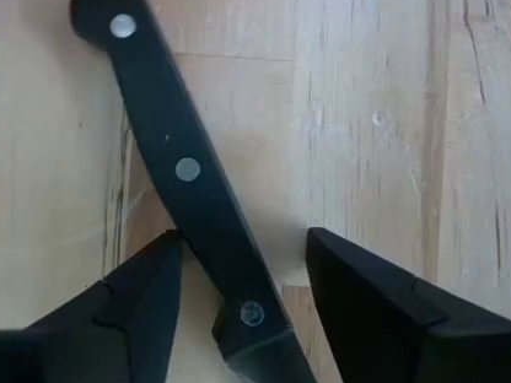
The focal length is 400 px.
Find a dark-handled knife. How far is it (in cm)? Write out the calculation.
Location: (113, 21)
Opposite edges: (162, 202), (224, 174)
Apparent size = sqrt((224 - 162)**2 + (202 - 174)**2) = 68 px
Physical size ~ 1.6 cm
Depth = focal length * physical size / apparent size = 400 * 1.6 / 68 = 9.4 cm
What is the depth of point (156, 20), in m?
0.098
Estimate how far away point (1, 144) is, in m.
0.099
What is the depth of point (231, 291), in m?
0.093
